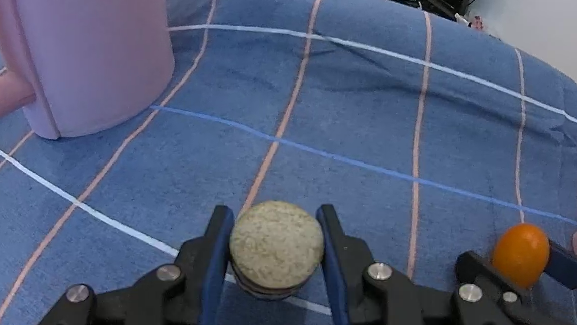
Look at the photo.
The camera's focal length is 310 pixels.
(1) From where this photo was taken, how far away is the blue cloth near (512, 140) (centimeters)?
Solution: Around 18.3 centimeters.
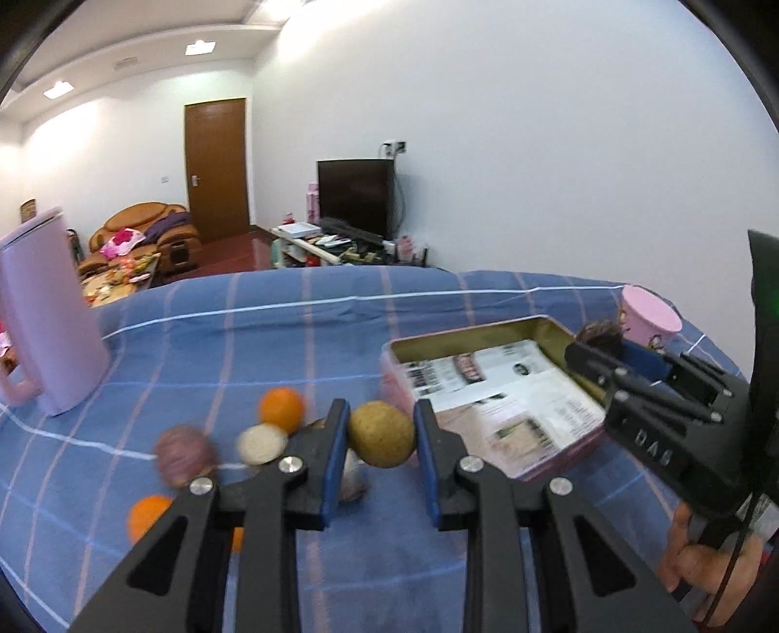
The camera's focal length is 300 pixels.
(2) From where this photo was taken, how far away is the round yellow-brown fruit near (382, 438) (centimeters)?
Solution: Around 10.1 centimeters.
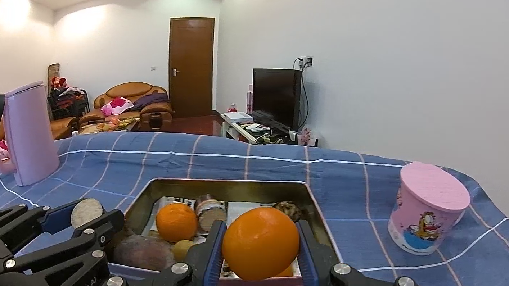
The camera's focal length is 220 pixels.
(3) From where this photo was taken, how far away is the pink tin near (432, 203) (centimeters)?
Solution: Around 17.3 centimeters.
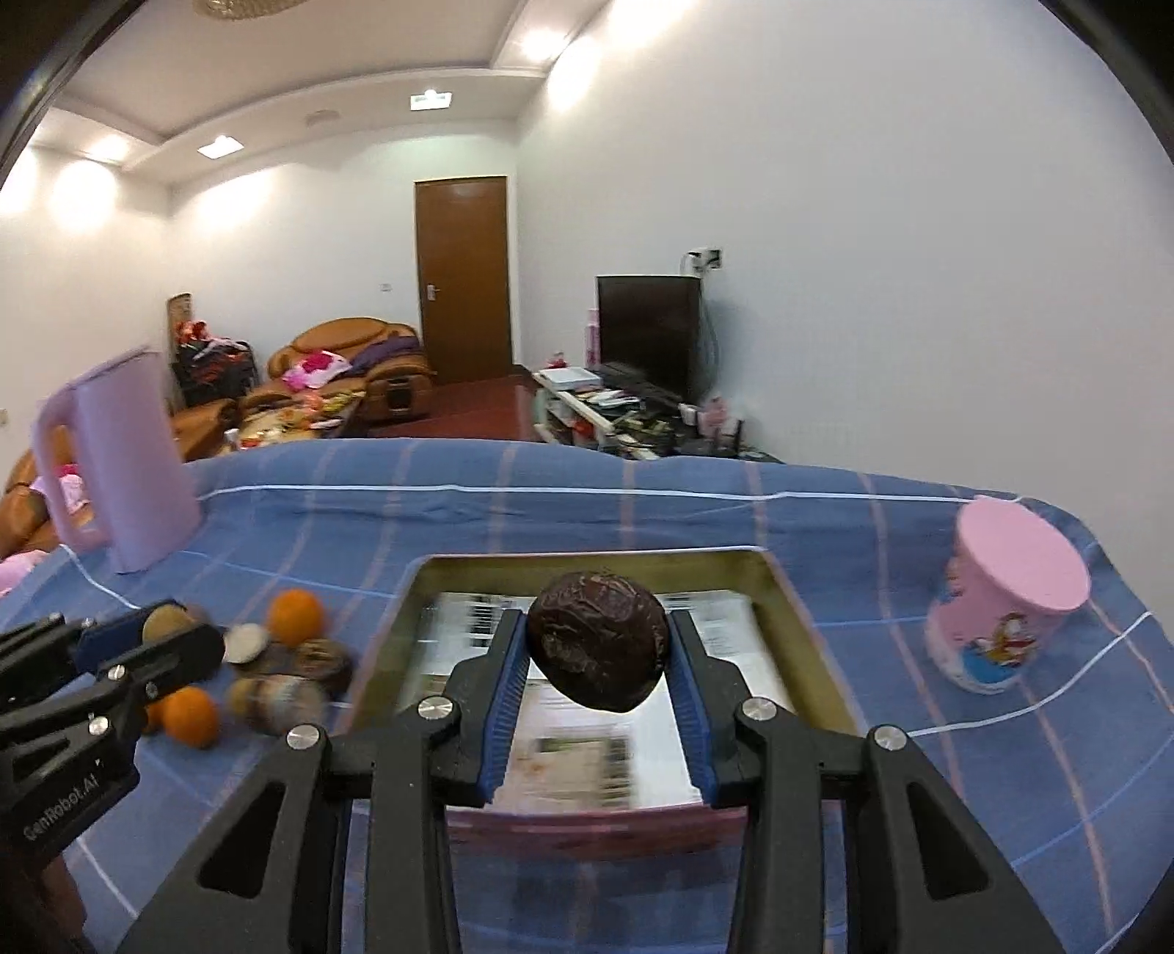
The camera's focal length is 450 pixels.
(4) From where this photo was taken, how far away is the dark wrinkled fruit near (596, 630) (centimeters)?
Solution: Around 10.1 centimeters.
